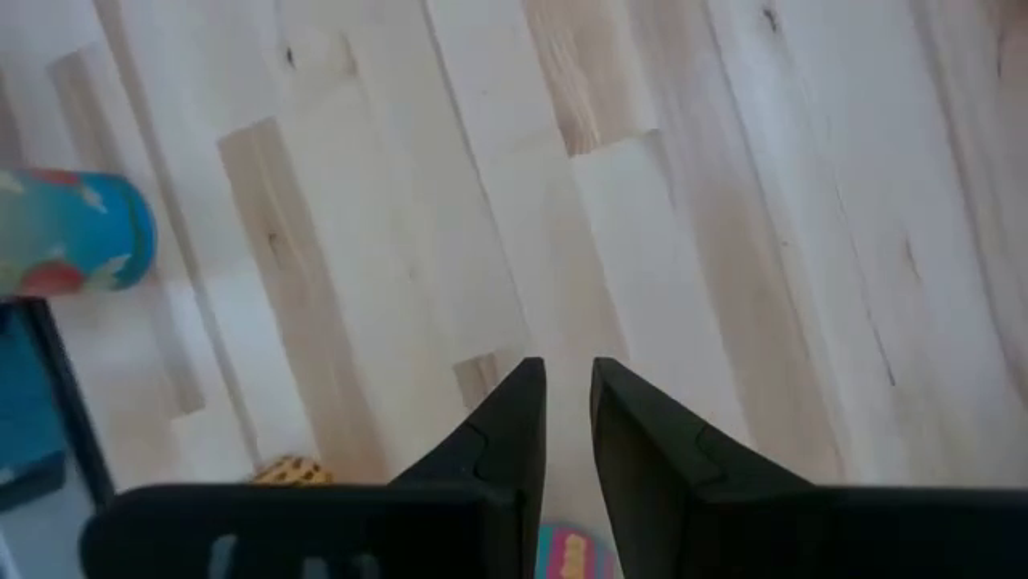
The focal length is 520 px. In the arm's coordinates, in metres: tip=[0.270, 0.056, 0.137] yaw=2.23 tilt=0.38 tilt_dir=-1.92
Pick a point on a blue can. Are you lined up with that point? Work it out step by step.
Blue can: pixel (76, 219)
Spot straight below the gripper: (605, 320)
Offset right in the image: about -0.250 m
Offset up in the image: about 0.047 m
Image right, in the arm's axes = (cos(yaw), sin(yaw)) = (cos(2.23), sin(2.23)) = (-0.612, 0.790)
Image up, in the arm's axes = (-sin(yaw), cos(yaw)) = (-0.790, -0.612)
Move = offset right * image right + offset up * image up = -0.250 * (-0.612, 0.790) + 0.047 * (-0.790, -0.612) = (0.116, -0.226) m
Goal = tip + move = (0.270, 0.056) + (0.116, -0.226) = (0.386, -0.170) m
Distance to move = sqrt(0.116^2 + (-0.226)^2) = 0.254 m
Lined up (within 0.02 m)? 0.254 >= 0.02, so no
